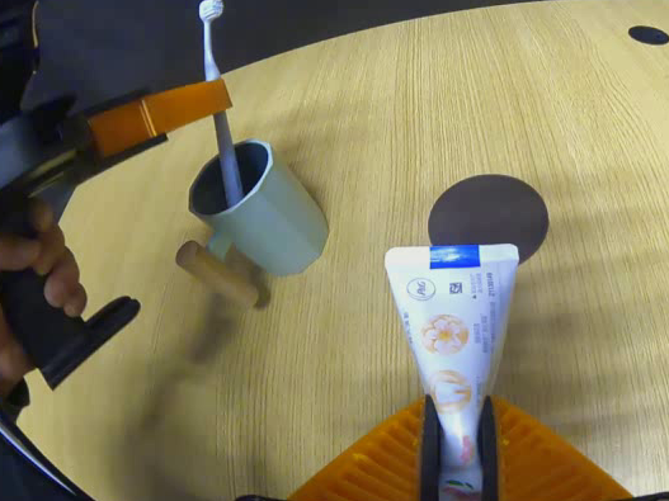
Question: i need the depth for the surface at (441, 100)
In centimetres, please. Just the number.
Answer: 36

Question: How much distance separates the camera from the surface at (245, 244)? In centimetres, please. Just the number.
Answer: 28

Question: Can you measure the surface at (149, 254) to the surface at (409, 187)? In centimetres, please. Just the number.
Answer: 29

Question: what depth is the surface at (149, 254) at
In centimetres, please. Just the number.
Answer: 41

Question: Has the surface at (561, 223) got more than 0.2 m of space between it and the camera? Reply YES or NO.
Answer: YES

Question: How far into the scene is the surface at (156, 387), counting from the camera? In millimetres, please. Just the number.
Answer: 311

